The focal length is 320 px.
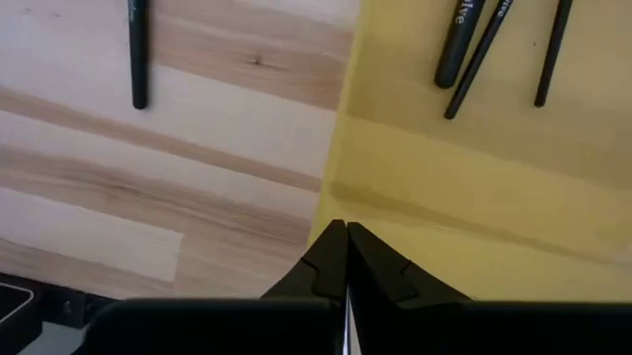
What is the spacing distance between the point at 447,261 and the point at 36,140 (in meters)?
0.241

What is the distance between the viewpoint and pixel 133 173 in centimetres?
17.7

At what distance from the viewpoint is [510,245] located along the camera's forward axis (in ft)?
0.598

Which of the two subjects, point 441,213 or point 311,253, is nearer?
point 311,253

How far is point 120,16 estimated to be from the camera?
156 mm

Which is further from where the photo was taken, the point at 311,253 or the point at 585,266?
the point at 585,266

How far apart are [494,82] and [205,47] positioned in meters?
0.146

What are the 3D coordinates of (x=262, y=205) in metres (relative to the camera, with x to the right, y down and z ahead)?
(-0.031, 0.014, 0.181)

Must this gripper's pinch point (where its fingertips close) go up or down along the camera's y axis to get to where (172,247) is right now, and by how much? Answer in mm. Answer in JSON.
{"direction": "down", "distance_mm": 21}

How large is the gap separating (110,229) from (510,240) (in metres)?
0.232

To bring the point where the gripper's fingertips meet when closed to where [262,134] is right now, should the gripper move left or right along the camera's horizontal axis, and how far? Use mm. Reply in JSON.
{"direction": "left", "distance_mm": 40}

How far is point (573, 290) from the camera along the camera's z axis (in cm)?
18.9

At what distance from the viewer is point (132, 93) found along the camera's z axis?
16.3cm

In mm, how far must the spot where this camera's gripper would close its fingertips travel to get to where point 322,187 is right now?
70

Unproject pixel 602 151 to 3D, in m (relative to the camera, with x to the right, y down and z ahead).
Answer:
(0.150, -0.015, 0.166)

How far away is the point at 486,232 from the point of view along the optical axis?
0.593 feet

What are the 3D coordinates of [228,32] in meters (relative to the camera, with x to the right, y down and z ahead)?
(-0.044, -0.073, 0.157)

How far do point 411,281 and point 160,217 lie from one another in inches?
6.37

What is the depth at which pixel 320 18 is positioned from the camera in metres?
0.155

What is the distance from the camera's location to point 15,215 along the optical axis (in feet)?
0.608

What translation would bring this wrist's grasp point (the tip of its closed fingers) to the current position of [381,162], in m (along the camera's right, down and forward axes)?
(0.024, -0.028, 0.063)

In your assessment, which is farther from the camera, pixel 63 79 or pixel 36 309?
pixel 36 309

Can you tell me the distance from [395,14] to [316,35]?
0.129ft

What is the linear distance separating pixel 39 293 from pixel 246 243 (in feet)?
0.426

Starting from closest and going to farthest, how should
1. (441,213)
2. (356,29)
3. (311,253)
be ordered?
(311,253), (356,29), (441,213)

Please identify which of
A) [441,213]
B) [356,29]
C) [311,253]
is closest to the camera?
[311,253]

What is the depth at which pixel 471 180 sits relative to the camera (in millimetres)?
173
